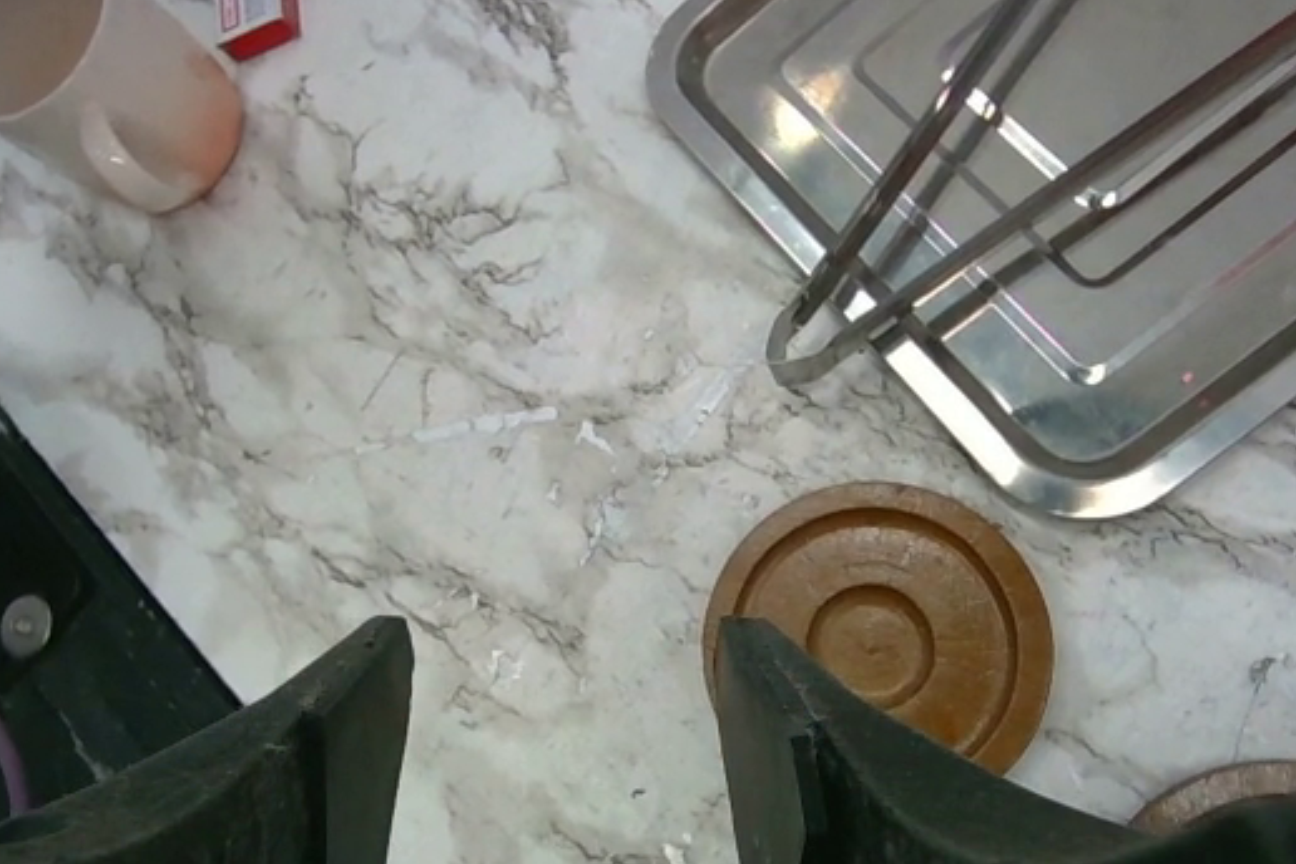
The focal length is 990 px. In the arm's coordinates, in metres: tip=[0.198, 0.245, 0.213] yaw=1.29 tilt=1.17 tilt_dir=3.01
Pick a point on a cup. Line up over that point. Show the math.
Cup: pixel (59, 43)
Spot straight below the gripper: (780, 713)
Gap right in the picture ≈ -0.298 m
Gap up in the picture ≈ 0.302 m
Picture right, in the arm's axes = (cos(yaw), sin(yaw)) = (cos(1.29), sin(1.29)) = (0.277, 0.961)
Picture up, in the arm's axes = (-sin(yaw), cos(yaw)) = (-0.961, 0.277)
Move = gap right × picture right + gap up × picture up = -0.298 × (0.277, 0.961) + 0.302 × (-0.961, 0.277) = (-0.373, -0.203) m
New position = tip + move = (0.198, 0.245) + (-0.373, -0.203) = (-0.175, 0.042) m
Length of the move = √((-0.373)² + (-0.203)²) = 0.425 m
Lined up already (within 0.02 m)? 0.425 ≥ 0.02, so no
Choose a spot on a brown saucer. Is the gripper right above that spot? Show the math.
Brown saucer: pixel (890, 581)
Spot straight below the gripper: (780, 713)
Gap right in the picture ≈ 0.039 m
Gap up in the picture ≈ 0.040 m
Picture right, in the arm's axes = (cos(yaw), sin(yaw)) = (cos(1.29), sin(1.29)) = (0.277, 0.961)
Picture up, in the arm's axes = (-sin(yaw), cos(yaw)) = (-0.961, 0.277)
Move = gap right × picture right + gap up × picture up = 0.039 × (0.277, 0.961) + 0.040 × (-0.961, 0.277) = (-0.028, 0.049) m
New position = tip + move = (0.198, 0.245) + (-0.028, 0.049) = (0.170, 0.294) m
Length of the move = √((-0.028)² + 0.049²) = 0.056 m
Lined up (within 0.02 m)? 0.056 ≥ 0.02, so no
